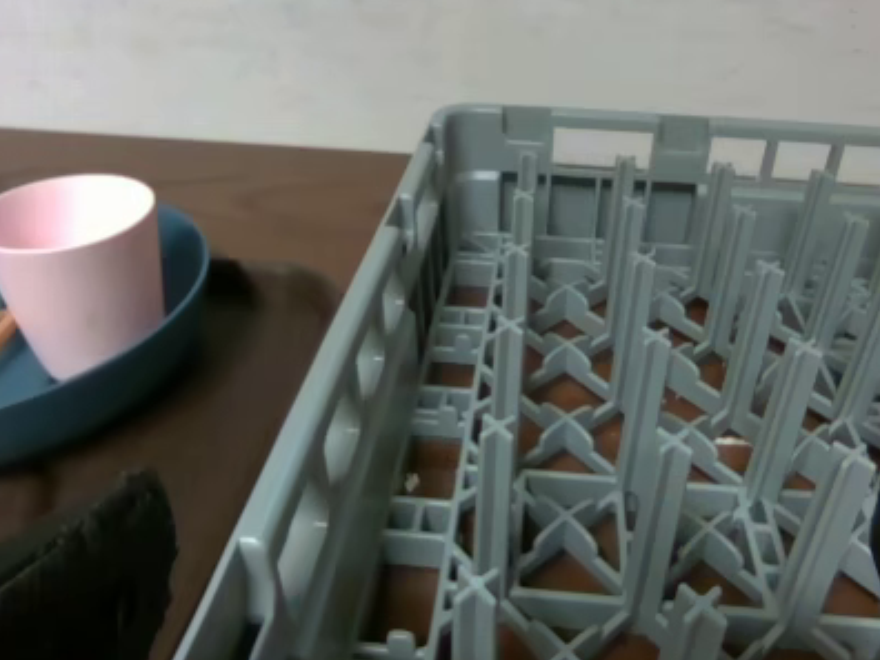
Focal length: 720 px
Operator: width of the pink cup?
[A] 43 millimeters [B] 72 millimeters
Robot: [B] 72 millimeters
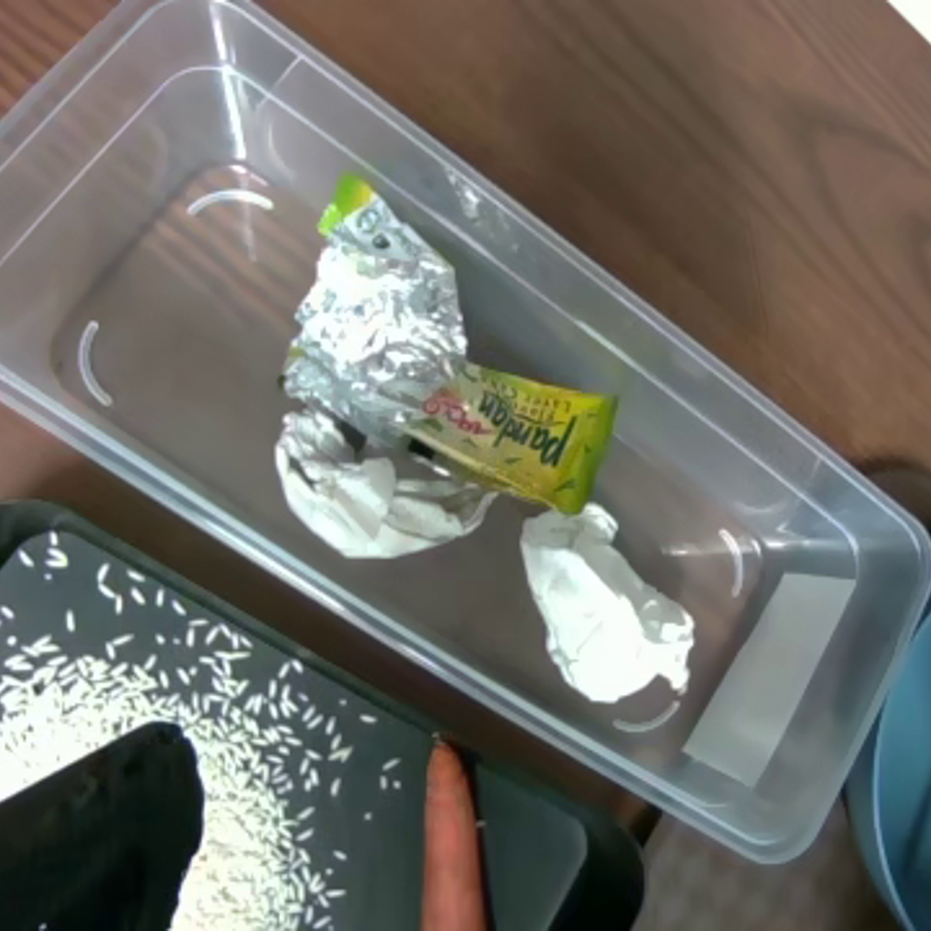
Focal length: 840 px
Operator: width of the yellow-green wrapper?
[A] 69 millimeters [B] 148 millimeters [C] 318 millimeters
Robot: [A] 69 millimeters
